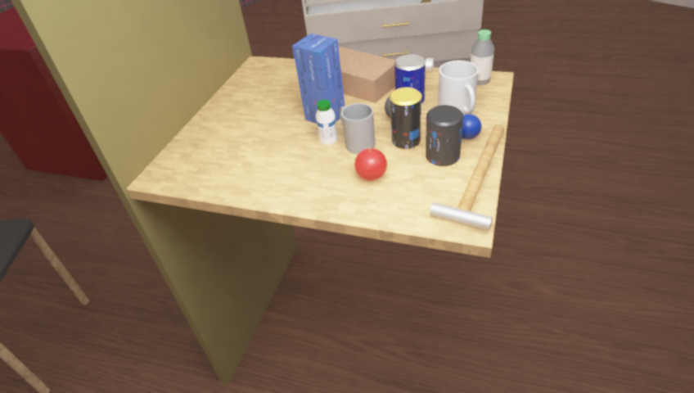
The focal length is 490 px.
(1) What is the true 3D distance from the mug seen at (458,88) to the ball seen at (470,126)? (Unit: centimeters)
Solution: approximately 10.8 cm
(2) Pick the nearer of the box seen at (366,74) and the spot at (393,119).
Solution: the spot at (393,119)
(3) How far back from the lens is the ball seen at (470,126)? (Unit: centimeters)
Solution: approximately 104.8 cm
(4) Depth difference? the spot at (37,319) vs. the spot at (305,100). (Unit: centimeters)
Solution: approximately 78.3 cm
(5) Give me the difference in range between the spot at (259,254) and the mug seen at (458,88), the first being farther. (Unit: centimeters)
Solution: approximately 66.1 cm
